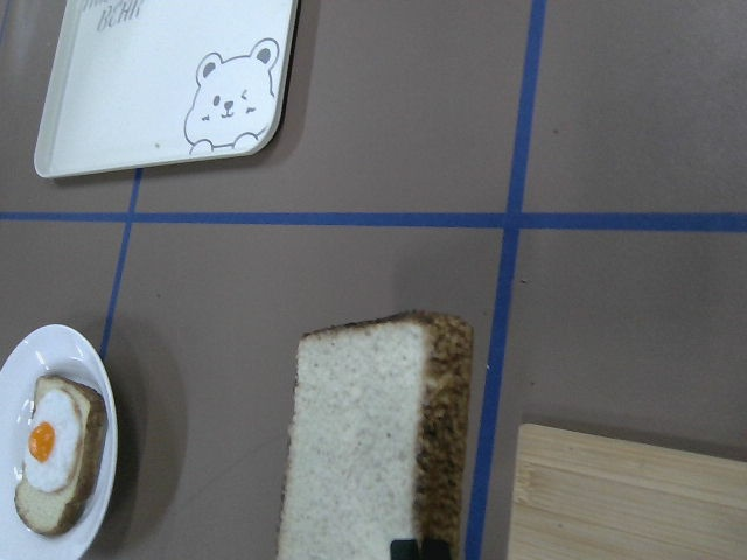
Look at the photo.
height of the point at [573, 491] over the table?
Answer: 1.6 centimeters
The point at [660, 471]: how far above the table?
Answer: 1.6 centimeters
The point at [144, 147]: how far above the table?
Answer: 0.0 centimeters
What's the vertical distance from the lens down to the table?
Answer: 32.6 centimeters
